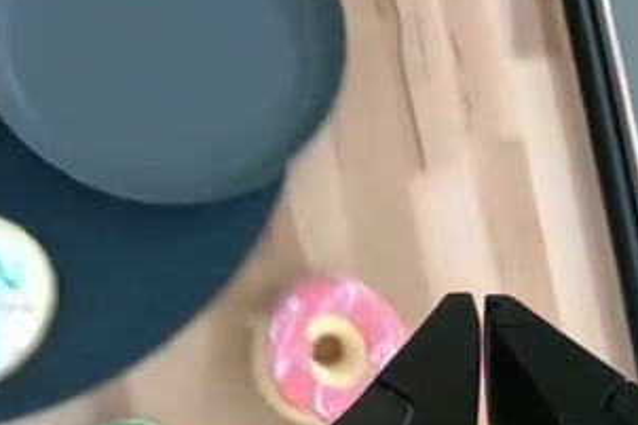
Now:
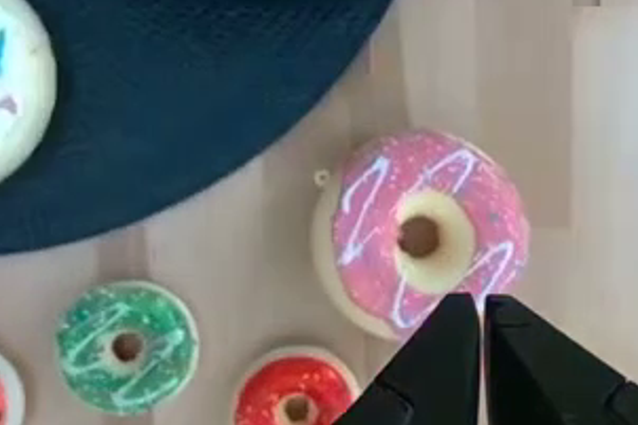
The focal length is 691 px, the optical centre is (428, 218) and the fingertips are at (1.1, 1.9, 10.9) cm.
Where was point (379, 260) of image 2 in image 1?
[302, 370]
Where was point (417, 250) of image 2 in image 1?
[326, 359]
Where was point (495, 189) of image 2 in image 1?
[374, 308]
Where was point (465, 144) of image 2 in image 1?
[349, 280]
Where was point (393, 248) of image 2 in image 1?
[310, 360]
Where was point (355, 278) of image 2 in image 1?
[287, 386]
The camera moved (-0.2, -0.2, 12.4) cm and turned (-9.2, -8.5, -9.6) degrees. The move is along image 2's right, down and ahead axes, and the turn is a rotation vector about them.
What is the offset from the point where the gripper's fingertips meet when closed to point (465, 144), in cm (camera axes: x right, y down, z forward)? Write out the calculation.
Same point in image 1: (349, 280)
Lens distortion: small
Without the rotation = (349, 280) rotated by (9.2, 8.5, 9.6) degrees = (452, 164)
Shift in y = 164 - 144 = 20 px
Pixels from centre = 164 - 218 = -54 px
Depth = (focal length × move down - pixels from centre × move ahead) / shift = (691 × (-0.2) - (-54) × 12.4) / 20 = (-138.2 - (-669.6)) / 20 = 531.4 / 20 = 26.6 cm
Right of the camera = (x - centre x) × depth / focal length = (465 - 428) × 26.6 / 691 = 1.4 cm
Down from the camera = (y - centre y) × depth / focal length = (144 - 218) × 26.6 / 691 = -2.8 cm
From the fingertips = (right, down, depth) - fingertips = (1.4, -2.8, 26.6) - (1.1, 1.9, 10.9) = (0.3, -4.7, 15.7) cm
Would closing now pinch that exact spot? no
